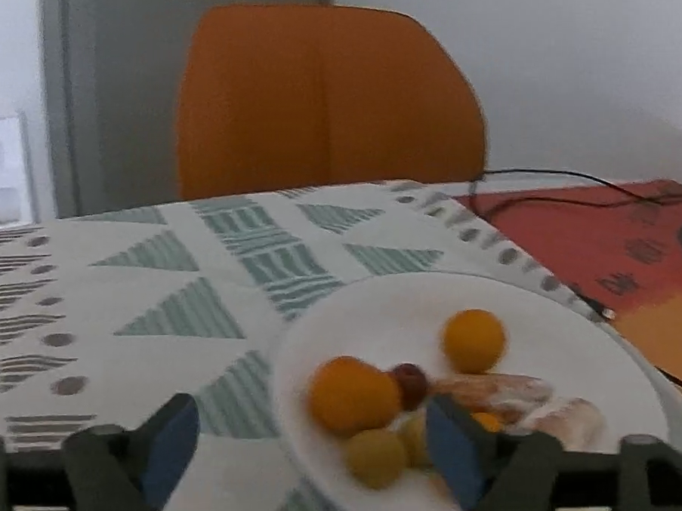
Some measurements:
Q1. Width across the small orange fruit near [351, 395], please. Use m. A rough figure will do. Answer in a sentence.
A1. The small orange fruit near [351, 395] is roughly 0.04 m across.

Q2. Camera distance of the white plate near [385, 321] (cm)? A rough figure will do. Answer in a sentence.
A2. Looking through the camera, the white plate near [385, 321] is about 32 cm away.

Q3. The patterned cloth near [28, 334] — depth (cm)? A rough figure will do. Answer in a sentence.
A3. Along the camera's viewing axis, the patterned cloth near [28, 334] is 31 cm out.

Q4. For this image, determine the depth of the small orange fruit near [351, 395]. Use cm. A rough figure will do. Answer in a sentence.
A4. In camera coordinates, the small orange fruit near [351, 395] has a depth of 25 cm.

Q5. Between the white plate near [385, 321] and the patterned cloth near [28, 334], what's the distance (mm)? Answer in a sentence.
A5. The segment joining the white plate near [385, 321] and the patterned cloth near [28, 334] has a length of 218 mm.

